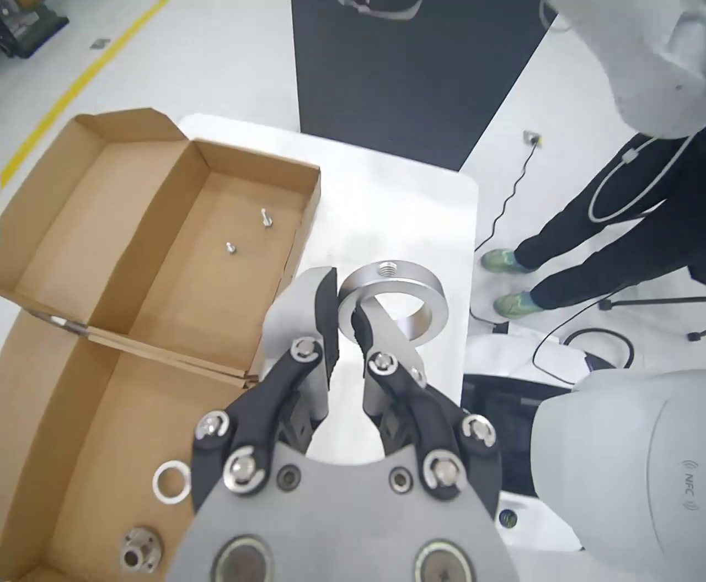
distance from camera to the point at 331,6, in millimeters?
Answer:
around 718 mm
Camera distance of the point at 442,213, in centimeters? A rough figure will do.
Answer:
around 47 cm
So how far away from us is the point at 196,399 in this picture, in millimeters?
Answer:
around 348 mm
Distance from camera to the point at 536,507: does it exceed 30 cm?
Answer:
yep
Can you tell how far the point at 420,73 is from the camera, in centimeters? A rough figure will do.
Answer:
around 84 cm
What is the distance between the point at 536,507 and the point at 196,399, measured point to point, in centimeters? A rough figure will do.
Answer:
around 89 cm
